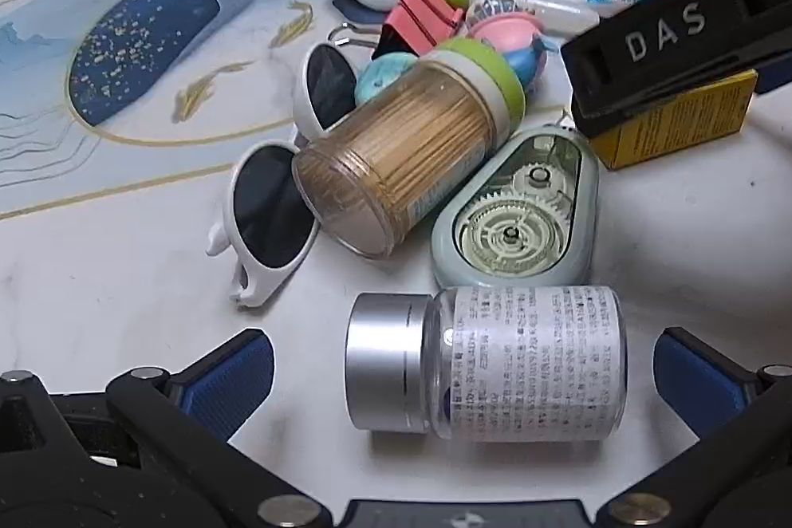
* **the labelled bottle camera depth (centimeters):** 14
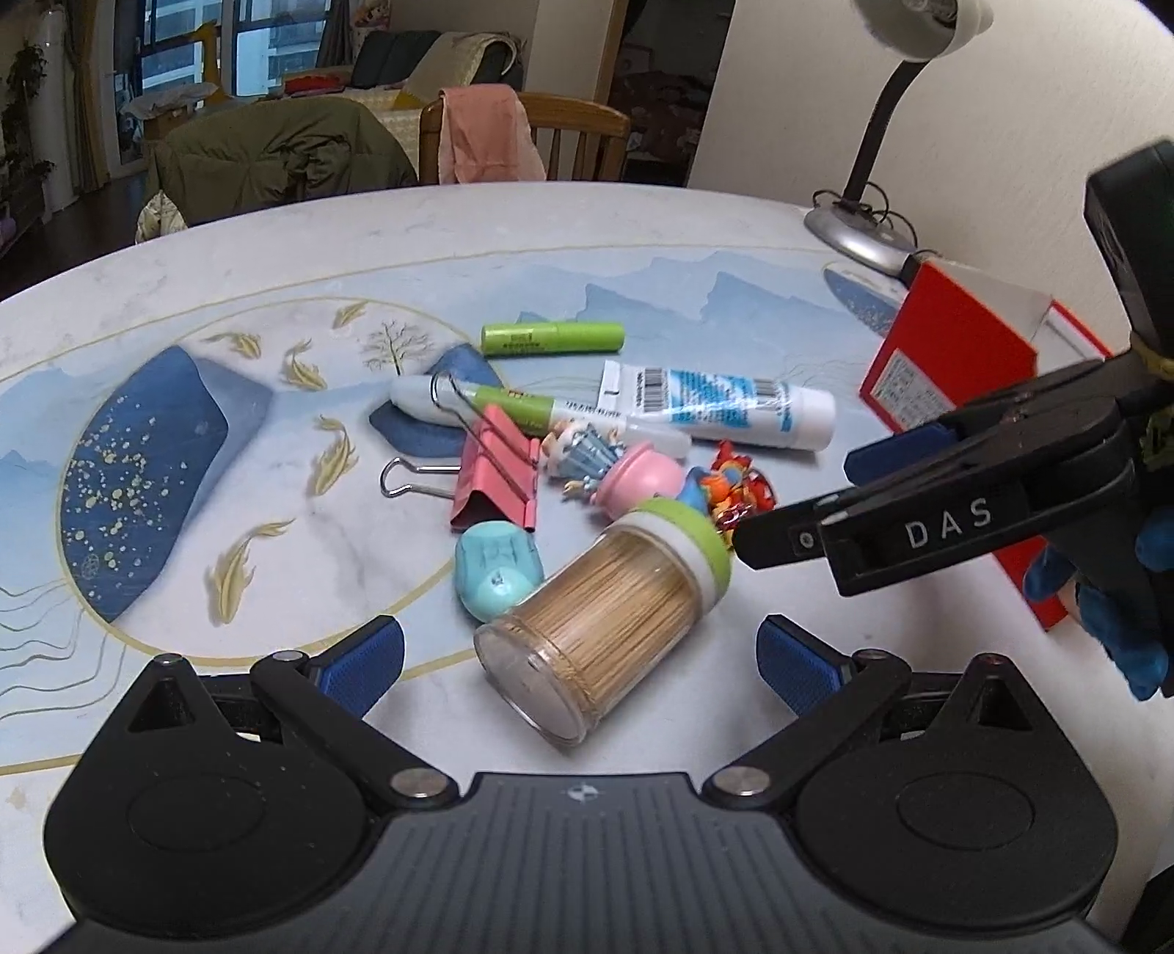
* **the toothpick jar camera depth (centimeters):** 15
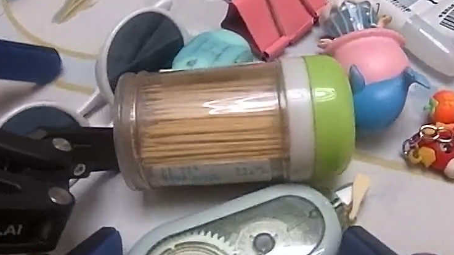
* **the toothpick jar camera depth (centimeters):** 15
